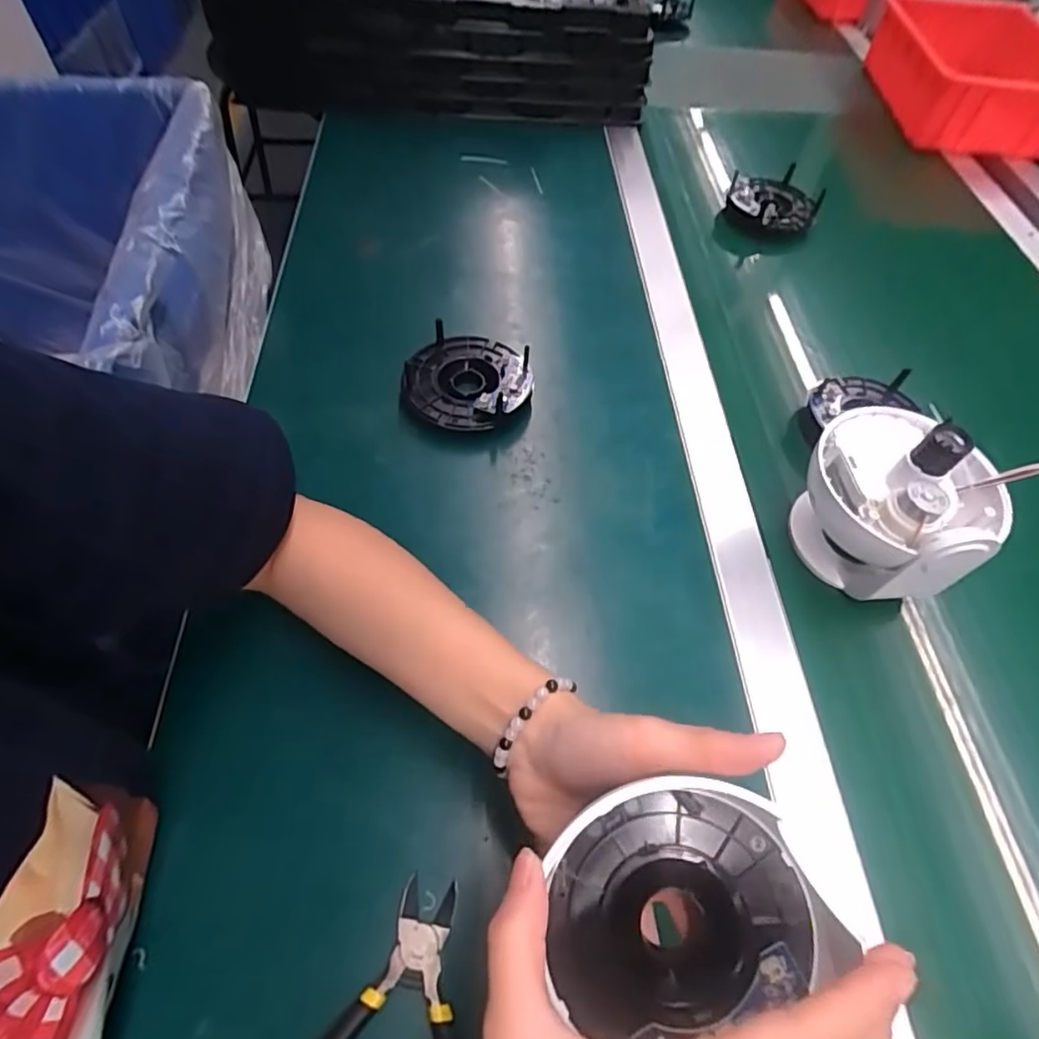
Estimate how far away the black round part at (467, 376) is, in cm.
48.9
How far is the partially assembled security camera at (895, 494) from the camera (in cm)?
40.8
